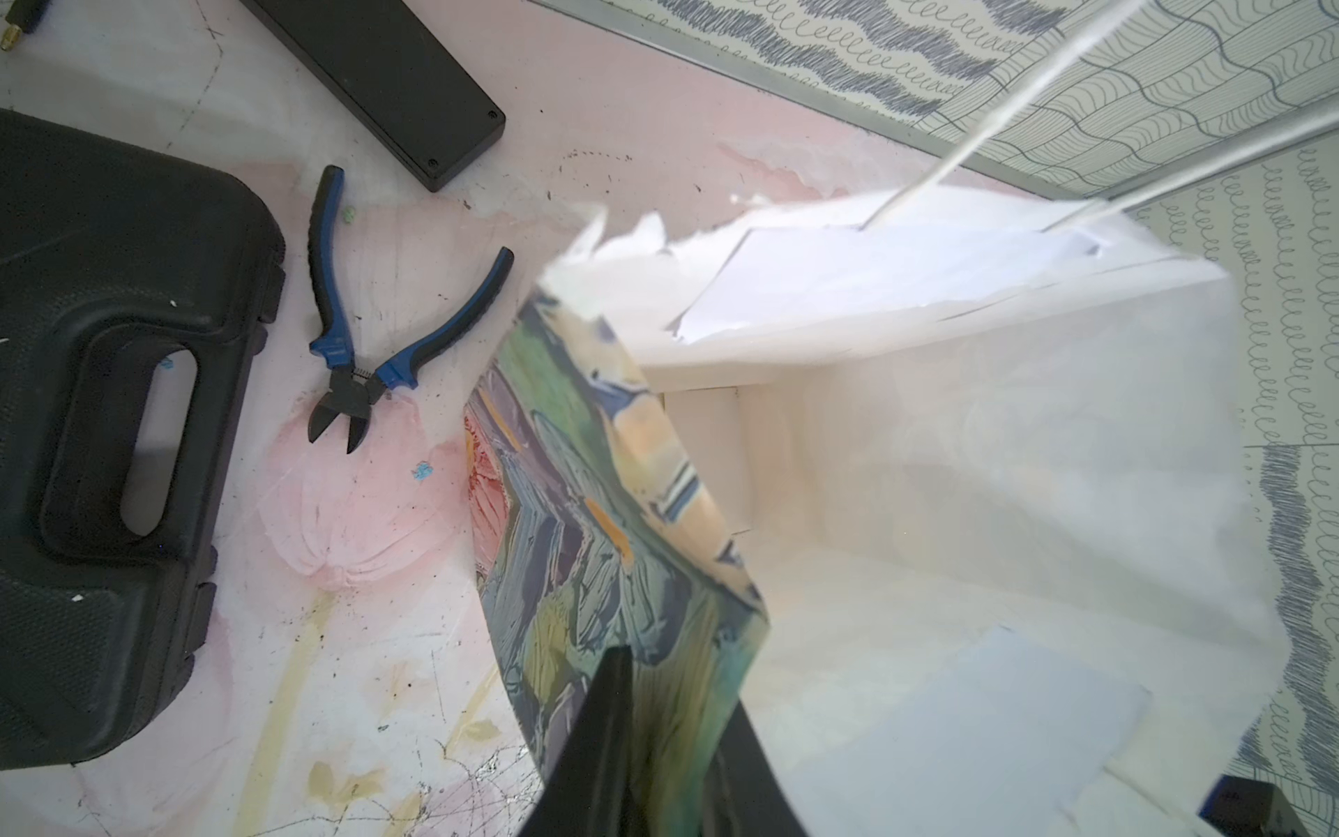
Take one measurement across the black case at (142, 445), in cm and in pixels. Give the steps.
Real size ≈ 22.7 cm
Endpoints: (142, 148), (142, 729)
Apparent size = 729 - 148 = 581 px
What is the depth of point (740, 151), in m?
0.411
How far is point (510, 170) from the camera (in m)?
0.326
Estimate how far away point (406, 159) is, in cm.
28.3
